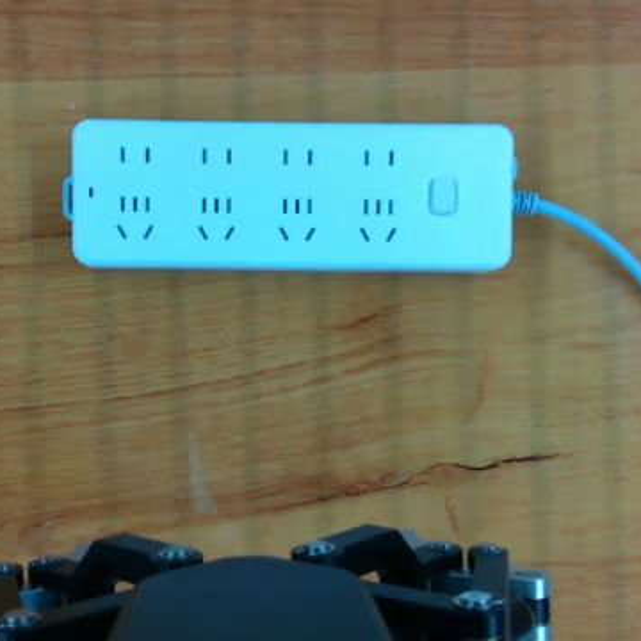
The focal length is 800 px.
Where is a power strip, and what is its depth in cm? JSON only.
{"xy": [193, 194], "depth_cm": 40.8}
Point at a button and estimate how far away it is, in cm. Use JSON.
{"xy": [442, 187], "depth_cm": 41.0}
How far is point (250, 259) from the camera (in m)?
0.41
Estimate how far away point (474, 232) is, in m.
0.41
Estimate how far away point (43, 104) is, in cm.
43.3
